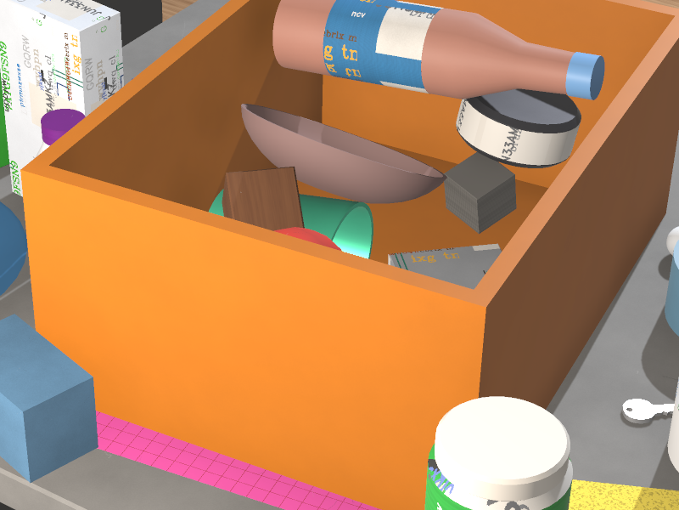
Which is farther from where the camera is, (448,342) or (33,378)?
(33,378)

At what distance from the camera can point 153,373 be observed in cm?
108.0

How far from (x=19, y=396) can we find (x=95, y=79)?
279mm

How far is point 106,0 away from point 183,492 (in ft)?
2.722

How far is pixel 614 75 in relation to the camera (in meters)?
1.277

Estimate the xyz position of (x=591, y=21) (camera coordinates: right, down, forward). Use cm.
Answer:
(18.3, -16.9, 126.3)

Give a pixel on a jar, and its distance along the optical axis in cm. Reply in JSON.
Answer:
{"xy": [499, 458], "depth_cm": 89.0}

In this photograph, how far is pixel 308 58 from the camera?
1230 mm

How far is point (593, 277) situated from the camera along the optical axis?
1159mm

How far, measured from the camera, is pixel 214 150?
4.097ft

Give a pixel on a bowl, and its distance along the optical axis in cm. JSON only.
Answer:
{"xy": [336, 162], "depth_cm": 113.2}

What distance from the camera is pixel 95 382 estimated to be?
110.9 centimetres

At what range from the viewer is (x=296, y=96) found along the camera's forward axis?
1.357m

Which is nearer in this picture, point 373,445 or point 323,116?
point 373,445

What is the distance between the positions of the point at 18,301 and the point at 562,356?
38.1 centimetres

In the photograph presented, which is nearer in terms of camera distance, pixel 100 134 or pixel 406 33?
pixel 100 134

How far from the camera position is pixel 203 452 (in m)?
1.091

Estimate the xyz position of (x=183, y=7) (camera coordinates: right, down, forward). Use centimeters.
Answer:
(-30.4, -48.3, 339.6)

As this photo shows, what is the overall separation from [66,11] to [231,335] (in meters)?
0.314
